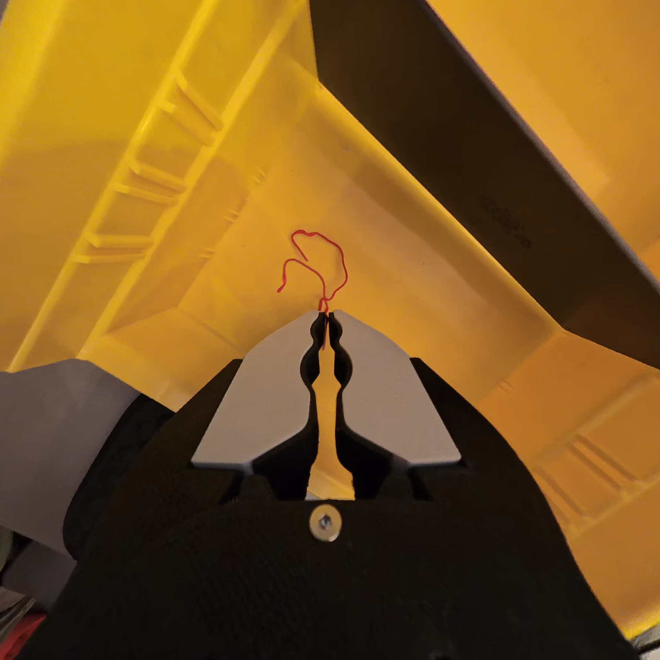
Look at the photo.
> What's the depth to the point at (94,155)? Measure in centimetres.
6 cm.
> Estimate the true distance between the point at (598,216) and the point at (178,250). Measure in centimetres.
14 cm.
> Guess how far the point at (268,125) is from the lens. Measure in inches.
4 in.
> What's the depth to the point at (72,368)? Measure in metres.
0.17 m.
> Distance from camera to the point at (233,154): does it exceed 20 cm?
No.
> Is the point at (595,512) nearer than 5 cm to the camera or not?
No.
